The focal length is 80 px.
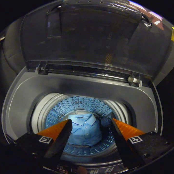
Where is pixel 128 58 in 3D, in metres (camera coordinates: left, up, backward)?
(-0.084, 0.069, -0.140)

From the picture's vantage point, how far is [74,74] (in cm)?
18.5

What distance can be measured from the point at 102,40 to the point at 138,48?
7.4cm

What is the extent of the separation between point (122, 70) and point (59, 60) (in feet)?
0.479

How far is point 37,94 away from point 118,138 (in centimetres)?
22.6

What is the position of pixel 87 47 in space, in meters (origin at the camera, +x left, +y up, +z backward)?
(0.000, 0.089, -0.138)

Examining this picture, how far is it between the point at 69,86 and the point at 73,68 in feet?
0.160

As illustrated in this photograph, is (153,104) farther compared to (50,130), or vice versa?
(153,104)

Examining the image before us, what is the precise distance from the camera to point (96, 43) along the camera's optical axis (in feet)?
0.424

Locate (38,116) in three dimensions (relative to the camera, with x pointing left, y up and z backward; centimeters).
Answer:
(14.0, -9.3, -18.2)

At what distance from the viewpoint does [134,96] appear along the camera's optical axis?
17.5 cm

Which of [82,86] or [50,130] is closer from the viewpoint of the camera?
[50,130]

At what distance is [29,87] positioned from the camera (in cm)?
16.9

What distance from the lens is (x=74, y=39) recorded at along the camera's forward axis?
0.126m

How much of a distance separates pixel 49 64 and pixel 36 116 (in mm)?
167

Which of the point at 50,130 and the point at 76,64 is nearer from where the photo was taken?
the point at 50,130

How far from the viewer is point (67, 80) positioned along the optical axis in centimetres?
16.8

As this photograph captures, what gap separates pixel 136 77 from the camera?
0.530 feet

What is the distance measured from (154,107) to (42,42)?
1.004ft

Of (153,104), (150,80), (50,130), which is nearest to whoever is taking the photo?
(50,130)

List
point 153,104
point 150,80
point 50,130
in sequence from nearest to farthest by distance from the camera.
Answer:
1. point 50,130
2. point 153,104
3. point 150,80

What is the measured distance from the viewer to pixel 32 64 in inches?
6.87

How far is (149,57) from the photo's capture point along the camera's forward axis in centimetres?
12.2
